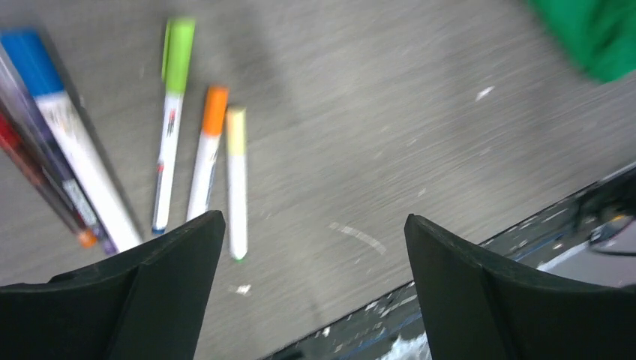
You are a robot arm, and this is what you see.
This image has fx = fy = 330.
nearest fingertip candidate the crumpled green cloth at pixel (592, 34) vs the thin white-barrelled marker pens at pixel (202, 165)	the thin white-barrelled marker pens
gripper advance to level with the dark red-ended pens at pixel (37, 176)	1.5 in
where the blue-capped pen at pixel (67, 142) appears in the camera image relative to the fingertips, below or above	above
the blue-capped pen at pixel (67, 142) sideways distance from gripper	left: 5.3 in
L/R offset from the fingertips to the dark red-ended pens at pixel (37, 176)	left: 6.2 in
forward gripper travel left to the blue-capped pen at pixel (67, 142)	1.9 in
